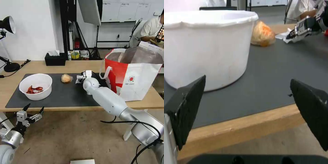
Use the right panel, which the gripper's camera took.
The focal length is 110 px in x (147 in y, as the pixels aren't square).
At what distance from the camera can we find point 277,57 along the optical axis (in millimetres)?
331

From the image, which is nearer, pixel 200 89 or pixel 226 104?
pixel 200 89

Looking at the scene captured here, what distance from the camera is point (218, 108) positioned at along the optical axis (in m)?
0.170

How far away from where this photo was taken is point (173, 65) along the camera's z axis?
0.166 m

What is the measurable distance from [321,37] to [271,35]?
28.9 centimetres

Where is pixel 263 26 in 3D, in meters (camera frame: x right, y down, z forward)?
(0.061, -0.147, 0.394)

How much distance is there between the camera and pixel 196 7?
637 mm

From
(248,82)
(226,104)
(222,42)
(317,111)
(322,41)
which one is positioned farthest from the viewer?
(322,41)

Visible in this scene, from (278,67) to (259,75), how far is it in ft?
0.207

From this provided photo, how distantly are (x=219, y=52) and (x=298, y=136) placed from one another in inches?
45.90

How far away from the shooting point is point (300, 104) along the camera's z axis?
0.111 meters

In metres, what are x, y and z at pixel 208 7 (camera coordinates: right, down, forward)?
(-0.203, -0.299, 0.577)

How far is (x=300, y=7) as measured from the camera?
2.013 meters

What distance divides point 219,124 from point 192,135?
36 millimetres

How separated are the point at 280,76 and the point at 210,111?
0.160 m

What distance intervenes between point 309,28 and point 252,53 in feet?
0.662

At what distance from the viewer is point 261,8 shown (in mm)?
2937

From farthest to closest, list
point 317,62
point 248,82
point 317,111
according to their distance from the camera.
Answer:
point 317,62, point 248,82, point 317,111

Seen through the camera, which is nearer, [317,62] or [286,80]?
[286,80]

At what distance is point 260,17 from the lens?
9.831 feet

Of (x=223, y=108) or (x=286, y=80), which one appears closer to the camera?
(x=223, y=108)

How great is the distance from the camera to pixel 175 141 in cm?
7.5

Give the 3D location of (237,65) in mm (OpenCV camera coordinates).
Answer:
(-16, -23, 201)
